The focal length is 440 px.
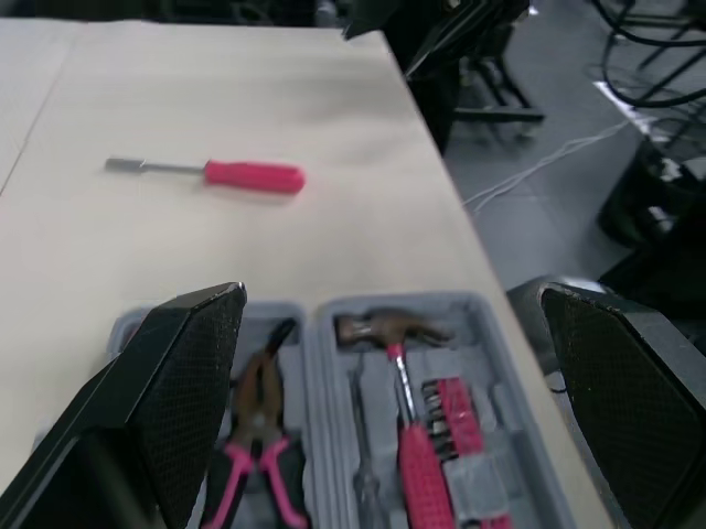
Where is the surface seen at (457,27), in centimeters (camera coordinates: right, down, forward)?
(6.1, -14.2, 25.9)

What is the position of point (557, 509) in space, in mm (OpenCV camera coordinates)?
(108, 133, 229)

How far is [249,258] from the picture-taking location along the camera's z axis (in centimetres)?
33.5

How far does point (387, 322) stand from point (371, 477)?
9.6cm

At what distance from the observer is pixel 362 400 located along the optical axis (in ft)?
0.84

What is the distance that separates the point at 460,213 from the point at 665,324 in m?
0.33

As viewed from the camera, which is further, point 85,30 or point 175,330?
point 85,30

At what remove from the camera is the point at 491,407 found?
0.26 m

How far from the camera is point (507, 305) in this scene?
32.9 cm

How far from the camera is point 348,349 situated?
27.9 centimetres

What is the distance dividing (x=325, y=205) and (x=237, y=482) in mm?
234

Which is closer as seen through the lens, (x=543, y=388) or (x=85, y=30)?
(x=543, y=388)

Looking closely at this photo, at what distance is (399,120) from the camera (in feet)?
1.61

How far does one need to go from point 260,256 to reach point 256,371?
0.351ft

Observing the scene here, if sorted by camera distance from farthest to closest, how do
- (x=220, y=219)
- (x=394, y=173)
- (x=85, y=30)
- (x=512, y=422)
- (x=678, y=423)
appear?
(x=85, y=30) → (x=394, y=173) → (x=220, y=219) → (x=512, y=422) → (x=678, y=423)

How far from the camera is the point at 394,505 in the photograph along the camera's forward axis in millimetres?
226

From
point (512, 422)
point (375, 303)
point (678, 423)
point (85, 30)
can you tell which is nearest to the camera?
point (678, 423)

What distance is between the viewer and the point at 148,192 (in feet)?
1.23

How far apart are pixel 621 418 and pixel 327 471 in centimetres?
18.6

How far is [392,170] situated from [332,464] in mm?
285

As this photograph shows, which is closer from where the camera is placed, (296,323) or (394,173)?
(296,323)

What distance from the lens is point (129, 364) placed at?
0.06 m

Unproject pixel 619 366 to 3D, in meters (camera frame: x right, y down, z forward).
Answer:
(0.045, 0.018, 0.074)
